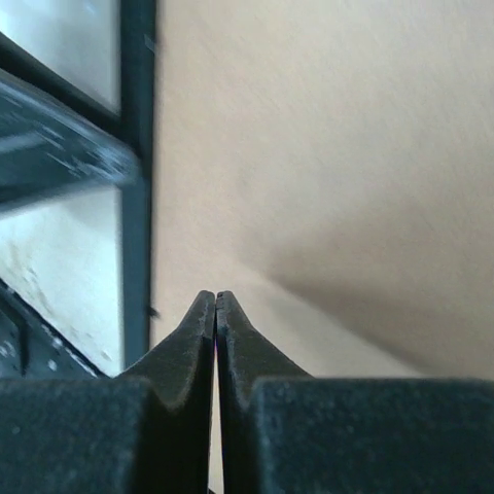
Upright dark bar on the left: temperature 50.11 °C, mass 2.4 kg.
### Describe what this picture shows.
A close view of a black two-fingered gripper over a plain tan surface, with a blurry dark frame and pale panels on the left.

### Is the gap between the fingertips and the spot at [415, 185] smaller than 5 centimeters? Reply YES or NO.
NO

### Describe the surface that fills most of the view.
A plain, smooth tan surface

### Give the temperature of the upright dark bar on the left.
The upright dark bar's temperature is 50.11 °C.

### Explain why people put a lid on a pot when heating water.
A lid keeps heat and steam in, so the water boils faster.

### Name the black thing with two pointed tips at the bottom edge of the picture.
Gripper jaws

